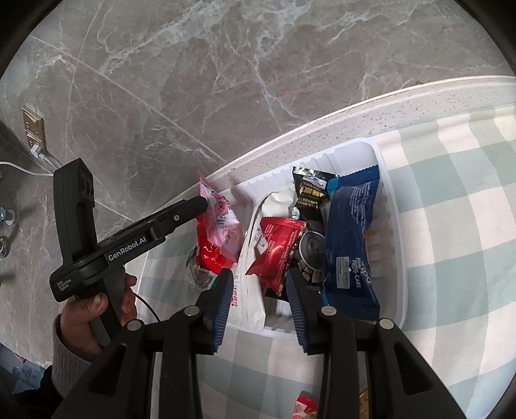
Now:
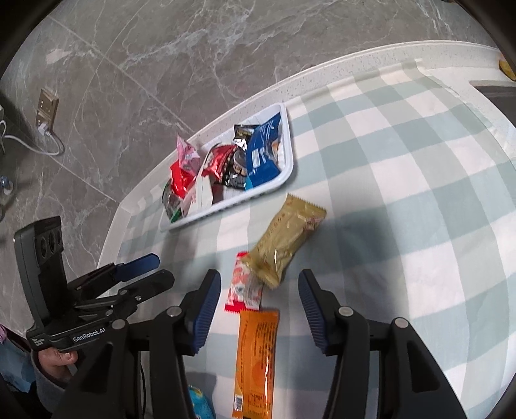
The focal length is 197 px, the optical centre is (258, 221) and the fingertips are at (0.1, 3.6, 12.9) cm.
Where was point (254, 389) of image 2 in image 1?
out of view
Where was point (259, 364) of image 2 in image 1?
out of view
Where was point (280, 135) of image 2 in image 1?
[377, 214]
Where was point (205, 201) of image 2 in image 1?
[254, 316]
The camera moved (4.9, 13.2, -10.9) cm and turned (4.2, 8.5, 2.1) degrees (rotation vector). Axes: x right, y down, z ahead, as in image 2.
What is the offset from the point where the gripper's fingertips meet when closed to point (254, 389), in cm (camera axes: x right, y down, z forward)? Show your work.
Match in image 1: out of view, so can't triangulate
Depth by eye ≈ 13.5 cm
Right of the camera ≈ -0.4 cm
Down from the camera ≈ 16.0 cm
From the fingertips = (right, down, depth) - fingertips = (-0.4, 16.0, 13.5) - (0.1, 3.6, 12.9) = (-0.5, 12.4, 0.6) cm
If I closed now, would that point be between the fingertips? no
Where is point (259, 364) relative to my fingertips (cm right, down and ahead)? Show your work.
Match in image 1: out of view, so can't triangulate
Depth by eye ≈ 14.6 cm
Right of the camera ≈ 0.1 cm
Down from the camera ≈ 13.2 cm
From the fingertips = (right, down, depth) - fingertips = (0.1, 13.2, 14.6) - (0.1, 3.6, 12.9) = (0.0, 9.6, 1.7) cm
If I closed now, would that point be between the fingertips? no
